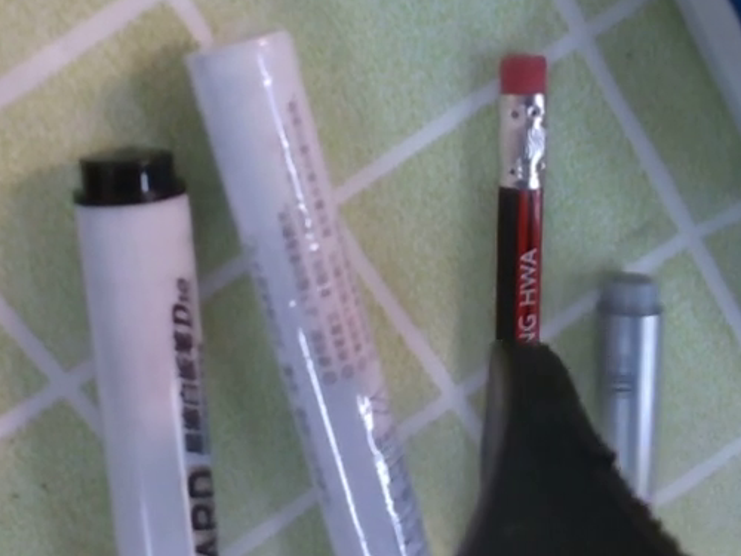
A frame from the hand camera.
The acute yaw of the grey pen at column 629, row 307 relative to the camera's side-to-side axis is 86 degrees.
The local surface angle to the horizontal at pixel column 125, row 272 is 8 degrees.
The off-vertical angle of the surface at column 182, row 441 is 75 degrees.
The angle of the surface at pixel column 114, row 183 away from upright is 73 degrees.
